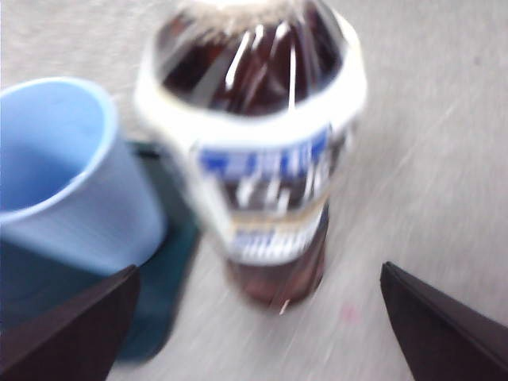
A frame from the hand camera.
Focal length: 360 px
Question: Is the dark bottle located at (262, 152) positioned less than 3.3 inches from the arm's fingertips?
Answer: yes

